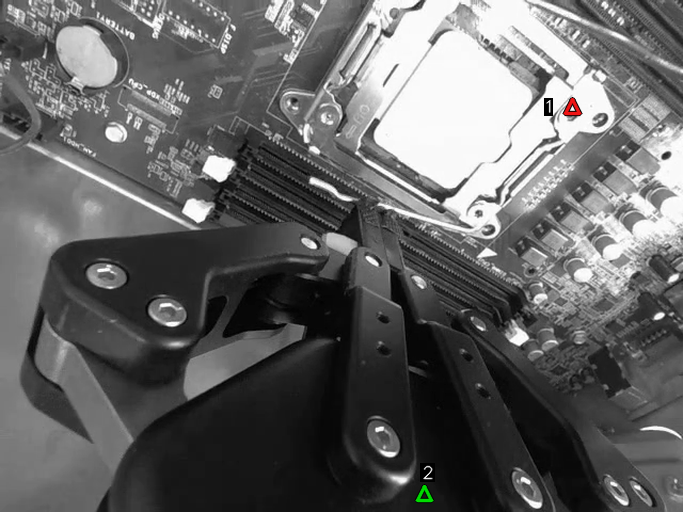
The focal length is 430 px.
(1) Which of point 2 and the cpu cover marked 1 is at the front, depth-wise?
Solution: point 2
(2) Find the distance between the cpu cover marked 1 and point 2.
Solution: 5.2 inches
